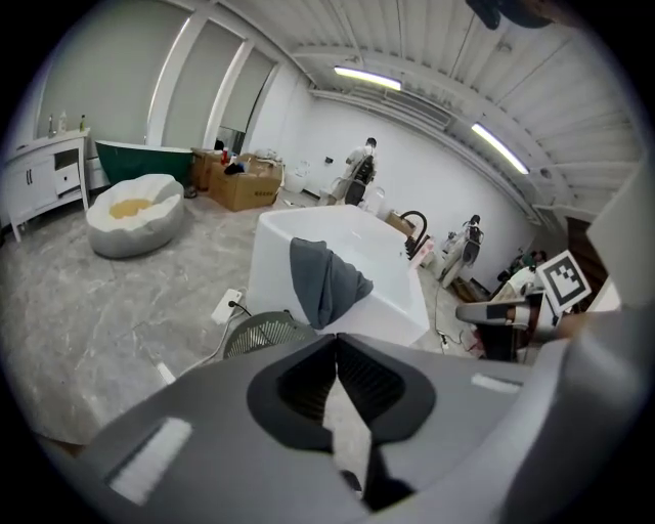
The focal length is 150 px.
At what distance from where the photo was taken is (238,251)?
3.716ft

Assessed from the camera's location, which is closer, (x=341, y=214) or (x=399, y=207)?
(x=341, y=214)

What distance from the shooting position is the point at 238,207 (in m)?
1.61

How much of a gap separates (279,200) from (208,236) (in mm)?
1683

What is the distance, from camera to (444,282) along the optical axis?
8.633 feet

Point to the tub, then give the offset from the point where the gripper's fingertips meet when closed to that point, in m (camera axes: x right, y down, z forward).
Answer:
(384, 298), offset (0.149, 0.060, 0.330)

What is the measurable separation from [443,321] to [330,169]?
3.83m

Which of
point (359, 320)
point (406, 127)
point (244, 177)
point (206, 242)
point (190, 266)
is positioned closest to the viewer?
point (359, 320)

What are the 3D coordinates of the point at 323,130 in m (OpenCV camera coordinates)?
(-0.193, -3.227, 3.143)

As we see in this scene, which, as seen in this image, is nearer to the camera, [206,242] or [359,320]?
[359,320]

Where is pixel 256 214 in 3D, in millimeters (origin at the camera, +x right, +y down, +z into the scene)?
(-936, -575, 1761)

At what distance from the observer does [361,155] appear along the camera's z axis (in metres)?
2.06

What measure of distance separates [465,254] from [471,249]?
14.5 cm

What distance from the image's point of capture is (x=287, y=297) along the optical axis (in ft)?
1.91

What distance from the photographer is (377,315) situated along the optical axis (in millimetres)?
454

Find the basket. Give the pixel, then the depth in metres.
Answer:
(264,331), 0.577 metres

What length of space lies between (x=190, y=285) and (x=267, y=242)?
26.03 inches

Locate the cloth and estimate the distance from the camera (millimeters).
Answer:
[322, 279], 400 millimeters

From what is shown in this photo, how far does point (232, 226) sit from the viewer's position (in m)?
1.36

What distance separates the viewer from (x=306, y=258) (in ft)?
1.40
